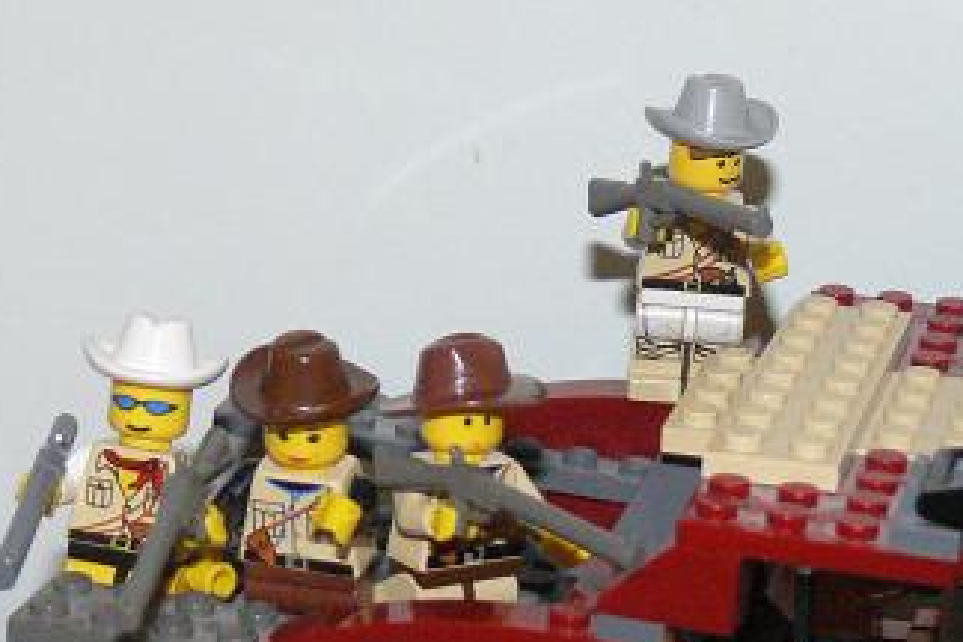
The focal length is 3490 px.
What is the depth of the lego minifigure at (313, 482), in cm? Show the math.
Edges: (296, 330), (296, 603)
Physical span ≈ 3.3 cm
Apparent span = 603 - 330 = 273 px
Distance = focal length × physical span / apparent span = 3490 × 3.3 / 273 = 42.2 cm
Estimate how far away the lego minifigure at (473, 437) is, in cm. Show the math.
Edges: (481, 332), (429, 600)
Physical span ≈ 3.4 cm
Apparent span = √((481 - 429)² + (600 - 332)²) = 273 px
Distance = focal length × physical span / apparent span = 3490 × 3.4 / 273 = 43.5 cm
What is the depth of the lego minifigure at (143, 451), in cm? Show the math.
Edges: (180, 320), (177, 589)
Physical span ≈ 3.3 cm
Apparent span = √((180 - 177)² + (589 - 320)²) = 269 px
Distance = focal length × physical span / apparent span = 3490 × 3.3 / 269 = 42.8 cm
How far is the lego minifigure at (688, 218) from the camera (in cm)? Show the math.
Edges: (654, 106), (671, 402)
Physical span ≈ 4.1 cm
Apparent span = √((671 - 654)² + (402 - 106)²) = 296 px
Distance = focal length × physical span / apparent span = 3490 × 4.1 / 296 = 48.3 cm
